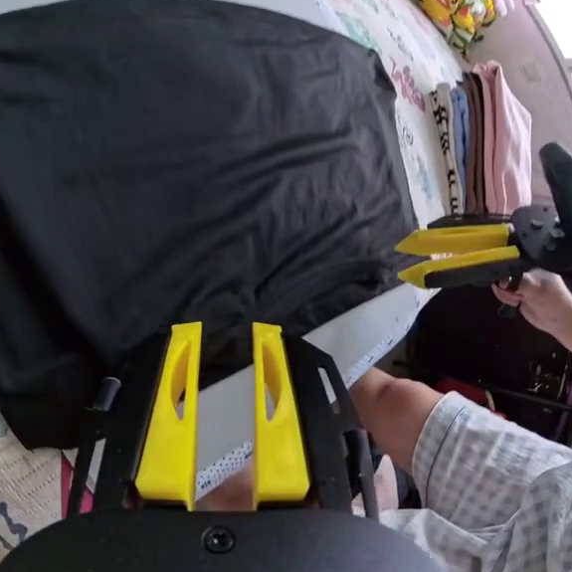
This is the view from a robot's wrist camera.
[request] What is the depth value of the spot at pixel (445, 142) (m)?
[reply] 0.550
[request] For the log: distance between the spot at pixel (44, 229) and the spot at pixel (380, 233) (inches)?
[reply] 13.1
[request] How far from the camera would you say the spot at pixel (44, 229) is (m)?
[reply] 0.126
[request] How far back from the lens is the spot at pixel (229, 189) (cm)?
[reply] 21.2
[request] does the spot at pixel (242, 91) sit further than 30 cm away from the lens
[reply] no
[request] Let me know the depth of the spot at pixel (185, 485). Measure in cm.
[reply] 5.2
